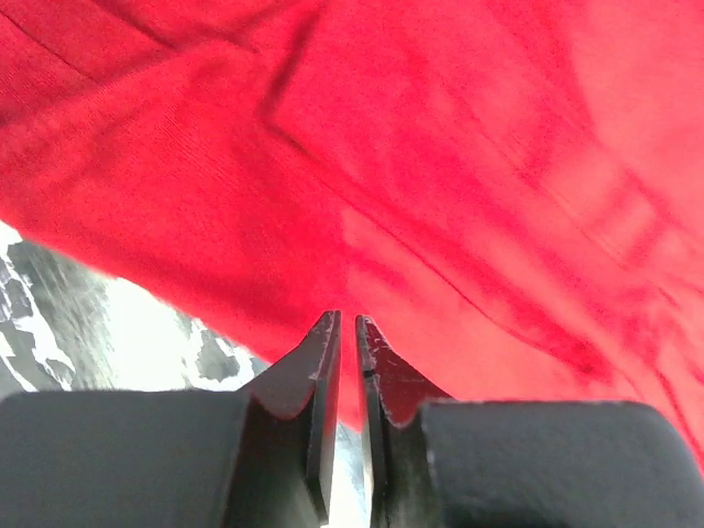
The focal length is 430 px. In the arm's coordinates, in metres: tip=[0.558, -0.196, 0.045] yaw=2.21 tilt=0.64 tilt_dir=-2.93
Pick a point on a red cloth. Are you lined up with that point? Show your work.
Red cloth: at (440, 164)
Going straight down, the gripper lands at: (338, 310)
Gap right in the image ≈ 0.037 m
Gap up in the image ≈ 0.053 m
Image right, in the arm's axes = (cos(yaw), sin(yaw)) = (cos(2.21), sin(2.21)) = (-0.597, 0.803)
Image up, in the arm's axes = (-sin(yaw), cos(yaw)) = (-0.803, -0.597)
Move = gap right · image right + gap up · image up = 0.037 · (-0.597, 0.803) + 0.053 · (-0.803, -0.597) = (-0.065, -0.002) m
Target = tip + move = (0.558, -0.196) + (-0.065, -0.002) = (0.493, -0.198) m
Distance to move = √((-0.065)² + (-0.002)²) = 0.065 m
Lined up (within 0.02 m)? 0.065 ≥ 0.02, so no
